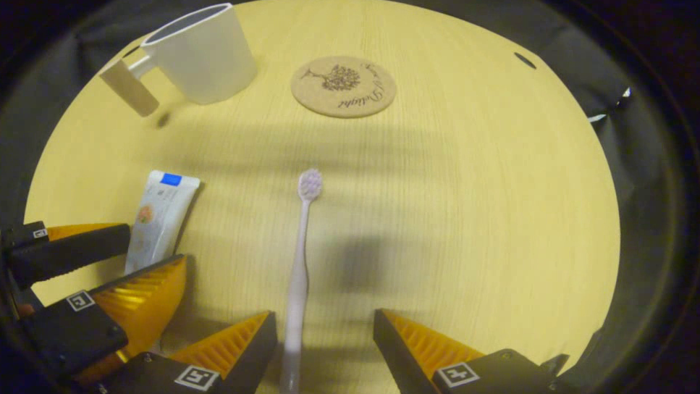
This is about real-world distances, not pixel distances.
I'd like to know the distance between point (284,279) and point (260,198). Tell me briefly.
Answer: About 7.4 cm apart.
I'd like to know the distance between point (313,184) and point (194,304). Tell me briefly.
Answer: About 15.0 cm apart.
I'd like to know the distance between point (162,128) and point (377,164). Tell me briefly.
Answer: About 23.2 cm apart.
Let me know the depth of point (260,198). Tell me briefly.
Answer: Looks like 17.7 cm.
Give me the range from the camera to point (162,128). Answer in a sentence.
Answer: It's 19.5 cm away.
